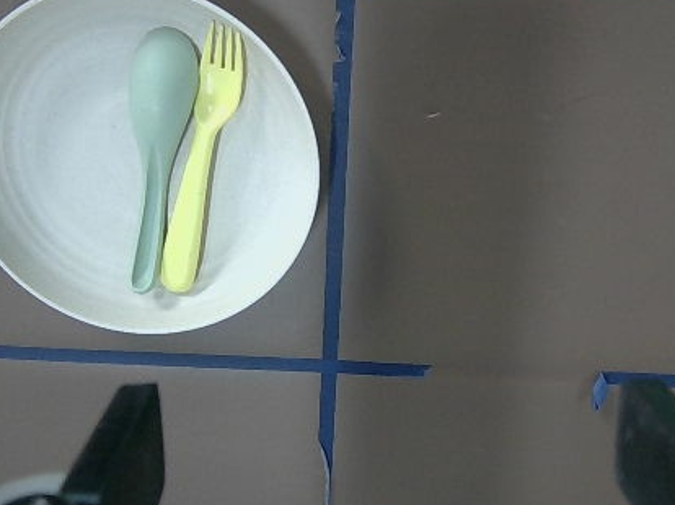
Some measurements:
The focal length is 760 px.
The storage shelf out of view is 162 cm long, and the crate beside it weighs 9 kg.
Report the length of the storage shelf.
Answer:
162 cm
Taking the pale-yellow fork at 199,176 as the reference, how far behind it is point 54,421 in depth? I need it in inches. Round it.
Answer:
about 3 inches
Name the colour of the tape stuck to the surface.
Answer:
dark blue
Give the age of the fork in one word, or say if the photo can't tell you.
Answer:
unknown
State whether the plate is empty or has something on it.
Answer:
has utensils on it
